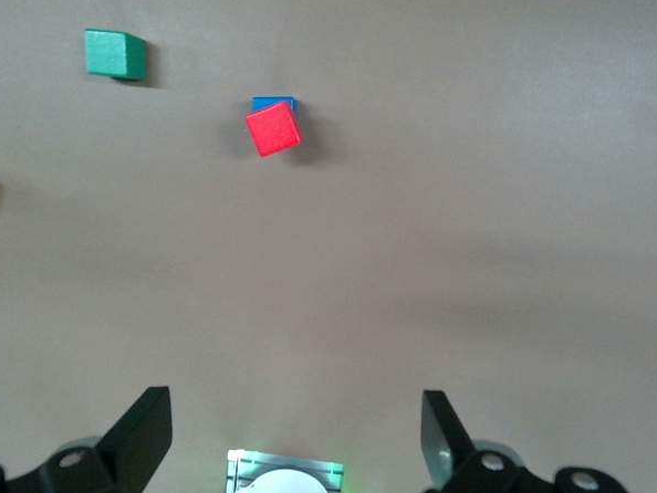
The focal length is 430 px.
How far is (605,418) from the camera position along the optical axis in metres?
0.680

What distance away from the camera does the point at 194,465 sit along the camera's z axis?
0.731m

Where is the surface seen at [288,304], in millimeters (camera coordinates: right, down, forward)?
(-60, 87, 640)

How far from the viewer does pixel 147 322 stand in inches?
25.81

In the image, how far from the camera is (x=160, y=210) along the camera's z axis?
60.5 cm

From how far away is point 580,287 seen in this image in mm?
619

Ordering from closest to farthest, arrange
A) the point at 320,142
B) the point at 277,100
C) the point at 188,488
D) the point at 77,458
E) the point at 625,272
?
the point at 77,458 < the point at 277,100 < the point at 320,142 < the point at 625,272 < the point at 188,488

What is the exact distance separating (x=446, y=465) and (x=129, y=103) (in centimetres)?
59.2

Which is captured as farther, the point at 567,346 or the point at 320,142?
the point at 567,346

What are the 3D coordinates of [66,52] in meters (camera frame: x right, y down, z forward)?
(-0.339, -0.252, 0.549)

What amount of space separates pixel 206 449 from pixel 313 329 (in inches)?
11.50

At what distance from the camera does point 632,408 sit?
67.3 centimetres

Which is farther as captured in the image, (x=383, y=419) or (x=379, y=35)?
(x=383, y=419)

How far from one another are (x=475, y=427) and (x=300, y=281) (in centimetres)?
37.5

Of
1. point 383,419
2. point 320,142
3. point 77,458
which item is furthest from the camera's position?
point 383,419

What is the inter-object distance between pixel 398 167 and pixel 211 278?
31.2 centimetres

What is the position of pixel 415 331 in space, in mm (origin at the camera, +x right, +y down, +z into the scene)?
(131, 128, 646)

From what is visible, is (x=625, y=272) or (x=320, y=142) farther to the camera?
(x=625, y=272)

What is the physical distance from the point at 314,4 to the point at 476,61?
0.214 meters

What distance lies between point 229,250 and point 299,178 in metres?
0.146

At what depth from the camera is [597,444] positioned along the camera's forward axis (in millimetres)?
694

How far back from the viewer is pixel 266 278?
629 millimetres

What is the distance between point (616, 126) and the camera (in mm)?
554
